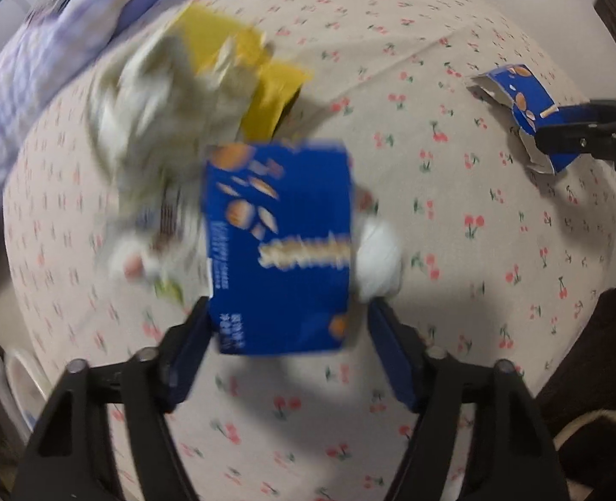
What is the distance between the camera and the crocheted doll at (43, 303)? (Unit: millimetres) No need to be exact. I'd need a view that shows the crocheted doll, and this one doesn't.
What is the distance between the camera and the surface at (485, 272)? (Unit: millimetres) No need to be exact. It's roughly 136 millimeters from the lens.
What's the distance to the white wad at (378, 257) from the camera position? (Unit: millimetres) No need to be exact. It's 120 millimeters away.
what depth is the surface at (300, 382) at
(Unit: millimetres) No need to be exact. I'd estimate 132 millimeters.
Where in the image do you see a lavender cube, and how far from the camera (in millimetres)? I don't see any lavender cube in this image.
